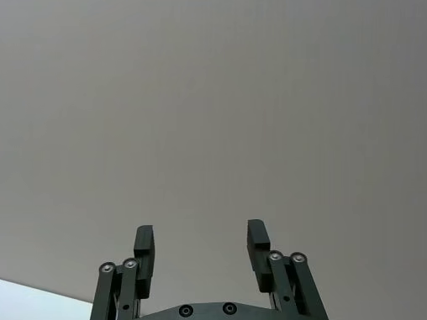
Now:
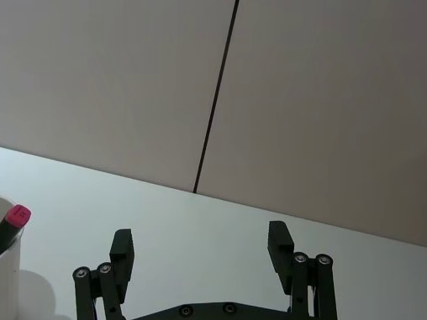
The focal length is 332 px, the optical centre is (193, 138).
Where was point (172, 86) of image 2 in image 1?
[393, 241]
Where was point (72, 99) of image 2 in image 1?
[243, 264]
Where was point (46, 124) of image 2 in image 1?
[207, 297]
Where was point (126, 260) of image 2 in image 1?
on the gripper
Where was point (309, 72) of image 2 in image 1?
out of view
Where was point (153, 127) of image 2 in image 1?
[364, 299]
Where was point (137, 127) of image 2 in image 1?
[339, 299]
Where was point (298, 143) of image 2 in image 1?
out of view
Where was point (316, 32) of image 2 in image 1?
out of view
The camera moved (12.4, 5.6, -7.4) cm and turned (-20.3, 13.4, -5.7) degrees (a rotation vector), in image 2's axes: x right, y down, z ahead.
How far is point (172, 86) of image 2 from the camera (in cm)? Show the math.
Same point in image 1: (393, 241)
Lens distortion: small
Without the rotation = (393, 241) rotated by (20.3, -13.4, 5.7) degrees = (288, 129)
Parallax in x = 288 − 172 = 116 px
Pixels from centre = 288 − 193 = 95 px
Depth = (focal length × move right − pixels from centre × move ahead) / parallax = (332 × 12.4 − 95 × (-7.4)) / 116 = (4116.8 − (-703)) / 116 = 4819.8 / 116 = 41.6 cm
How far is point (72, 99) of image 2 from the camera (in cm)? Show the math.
Same point in image 1: (243, 264)
Lens distortion: small
Without the rotation = (243, 264) rotated by (20.3, -13.4, 5.7) degrees = (157, 140)
Parallax in x = 157 − 72 = 85 px
Pixels from centre = 157 − 193 = -36 px
Depth = (focal length × move right − pixels from centre × move ahead) / parallax = (332 × 12.4 − (-36) × (-7.4)) / 85 = (4116.8 − 266.4) / 85 = 3850.4 / 85 = 45.3 cm
